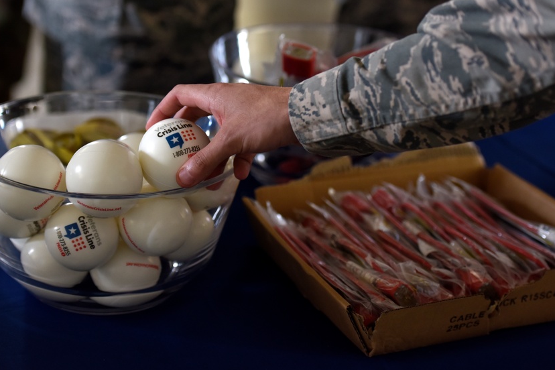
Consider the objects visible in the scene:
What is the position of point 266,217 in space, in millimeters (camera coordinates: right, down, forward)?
(-17, 51, 994)

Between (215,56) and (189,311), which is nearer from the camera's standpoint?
(189,311)

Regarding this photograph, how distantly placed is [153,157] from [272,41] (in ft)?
2.44

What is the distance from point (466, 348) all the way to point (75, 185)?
0.54 meters

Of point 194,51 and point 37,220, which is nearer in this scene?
point 37,220

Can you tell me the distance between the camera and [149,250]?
0.78 m

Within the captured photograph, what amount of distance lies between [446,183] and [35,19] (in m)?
1.57

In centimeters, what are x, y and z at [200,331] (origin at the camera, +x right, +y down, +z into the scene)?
(-10, 19, 82)

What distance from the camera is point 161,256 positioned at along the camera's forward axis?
2.67 feet

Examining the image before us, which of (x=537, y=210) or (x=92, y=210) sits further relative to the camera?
(x=537, y=210)

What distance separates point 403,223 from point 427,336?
0.78 ft

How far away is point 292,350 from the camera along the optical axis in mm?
800

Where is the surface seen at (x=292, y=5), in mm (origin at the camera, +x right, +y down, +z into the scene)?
(94, -1115, 3942)

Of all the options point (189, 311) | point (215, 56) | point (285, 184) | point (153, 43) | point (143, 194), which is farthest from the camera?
point (153, 43)

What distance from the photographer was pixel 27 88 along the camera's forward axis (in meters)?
3.44

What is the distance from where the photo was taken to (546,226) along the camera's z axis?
1034 mm

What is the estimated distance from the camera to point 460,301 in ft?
2.59

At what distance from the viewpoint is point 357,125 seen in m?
0.80

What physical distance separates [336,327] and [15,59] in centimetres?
230

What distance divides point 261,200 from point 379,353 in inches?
13.8

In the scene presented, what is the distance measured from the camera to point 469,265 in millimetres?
899

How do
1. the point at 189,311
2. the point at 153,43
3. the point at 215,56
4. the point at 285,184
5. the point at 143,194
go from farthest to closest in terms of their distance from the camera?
the point at 153,43, the point at 215,56, the point at 285,184, the point at 189,311, the point at 143,194

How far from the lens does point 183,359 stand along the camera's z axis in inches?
30.1
